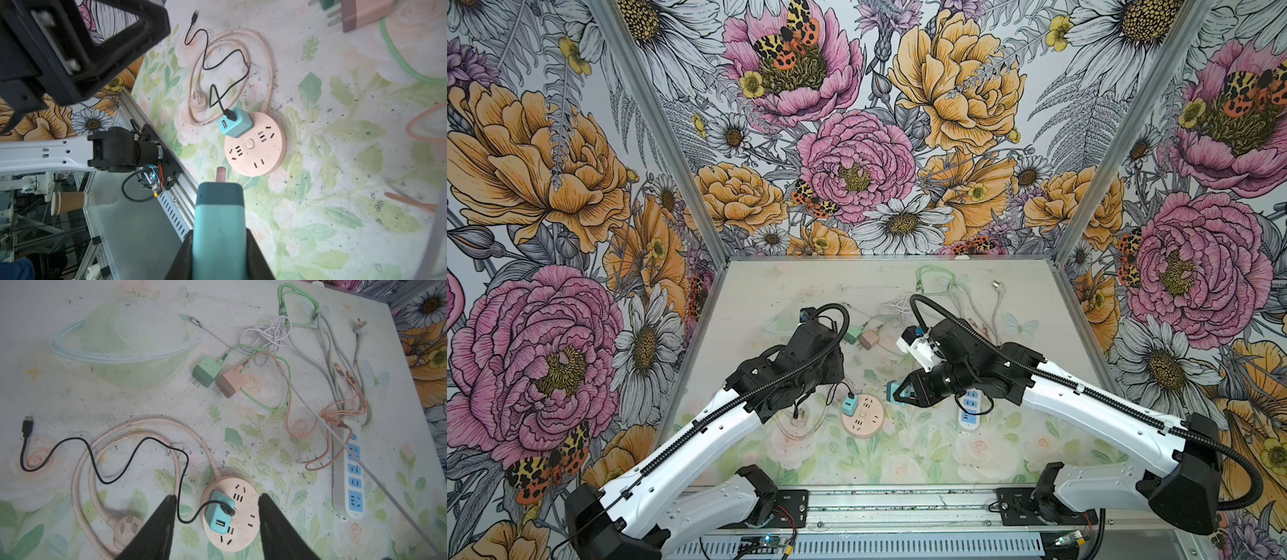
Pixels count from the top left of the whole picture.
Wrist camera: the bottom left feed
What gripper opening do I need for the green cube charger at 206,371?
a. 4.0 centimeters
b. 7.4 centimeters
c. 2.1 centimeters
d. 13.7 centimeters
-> a.
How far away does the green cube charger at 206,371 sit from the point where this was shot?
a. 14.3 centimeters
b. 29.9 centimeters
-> b.
